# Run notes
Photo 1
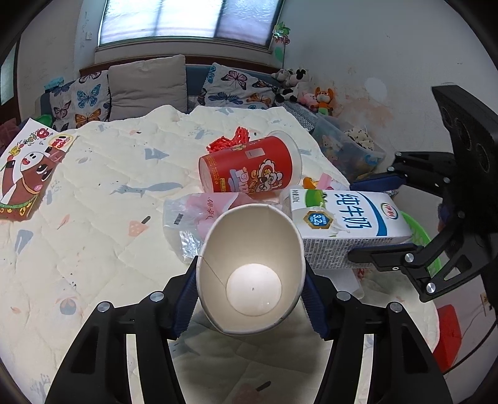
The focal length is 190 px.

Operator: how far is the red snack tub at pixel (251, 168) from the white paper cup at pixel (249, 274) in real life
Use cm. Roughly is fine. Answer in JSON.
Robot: {"value_cm": 12}
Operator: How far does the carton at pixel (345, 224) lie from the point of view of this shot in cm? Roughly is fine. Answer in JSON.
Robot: {"value_cm": 13}
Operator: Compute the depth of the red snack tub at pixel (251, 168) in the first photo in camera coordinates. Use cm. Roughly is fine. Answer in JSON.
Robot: {"value_cm": 21}
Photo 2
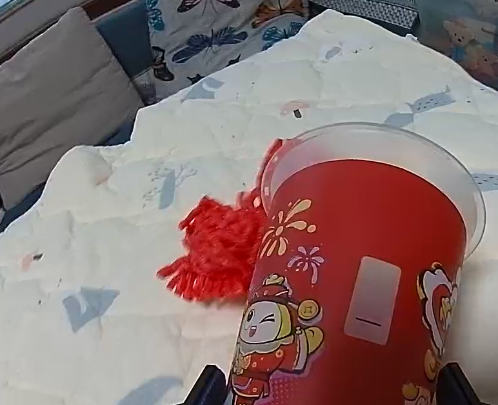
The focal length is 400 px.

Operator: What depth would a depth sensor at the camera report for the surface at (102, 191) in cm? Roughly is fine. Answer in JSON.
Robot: {"value_cm": 35}
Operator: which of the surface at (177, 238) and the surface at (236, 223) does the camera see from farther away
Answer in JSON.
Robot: {"value": "surface at (177, 238)"}
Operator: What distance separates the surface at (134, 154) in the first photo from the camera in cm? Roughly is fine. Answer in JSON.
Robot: {"value_cm": 28}
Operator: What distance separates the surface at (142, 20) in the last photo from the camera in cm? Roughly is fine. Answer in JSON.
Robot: {"value_cm": 131}
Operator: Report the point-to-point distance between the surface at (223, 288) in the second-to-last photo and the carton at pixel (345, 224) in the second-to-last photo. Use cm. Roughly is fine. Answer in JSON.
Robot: {"value_cm": 10}
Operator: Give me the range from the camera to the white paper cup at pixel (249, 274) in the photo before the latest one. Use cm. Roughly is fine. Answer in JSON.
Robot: {"value_cm": 14}
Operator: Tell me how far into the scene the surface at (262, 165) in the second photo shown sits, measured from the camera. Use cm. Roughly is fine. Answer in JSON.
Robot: {"value_cm": 31}
